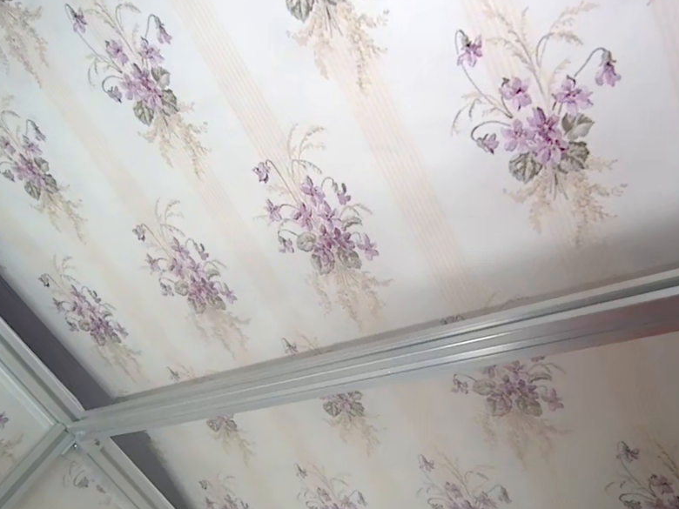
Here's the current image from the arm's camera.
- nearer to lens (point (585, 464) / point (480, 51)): point (480, 51)
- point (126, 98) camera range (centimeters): 61.7
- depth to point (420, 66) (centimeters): 46.4
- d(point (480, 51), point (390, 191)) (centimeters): 14.0
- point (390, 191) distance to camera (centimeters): 53.3
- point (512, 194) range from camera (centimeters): 48.1
